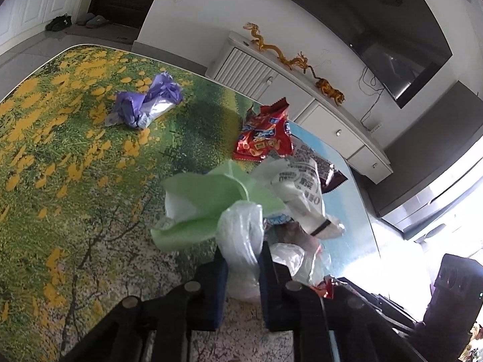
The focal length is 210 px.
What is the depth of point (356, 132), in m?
1.333
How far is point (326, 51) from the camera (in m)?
1.089
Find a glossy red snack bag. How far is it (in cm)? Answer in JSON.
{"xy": [263, 132], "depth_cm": 22.2}
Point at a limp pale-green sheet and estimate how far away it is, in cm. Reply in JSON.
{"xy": [199, 209], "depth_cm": 11.6}
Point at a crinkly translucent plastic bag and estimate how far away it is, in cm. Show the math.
Pixel: (241, 235)
Edges: (219, 249), (261, 252)
Size in pixels = √((261 − 219)² + (252 − 249)²) = 42 px
True size ≈ 2.2 cm
Distance from the camera = focal length × true size ÷ size in pixels = 210 × 2.2 ÷ 42 = 11.0 cm
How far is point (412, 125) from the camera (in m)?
1.508
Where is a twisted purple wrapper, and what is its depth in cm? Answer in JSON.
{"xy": [149, 100], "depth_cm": 15.7}
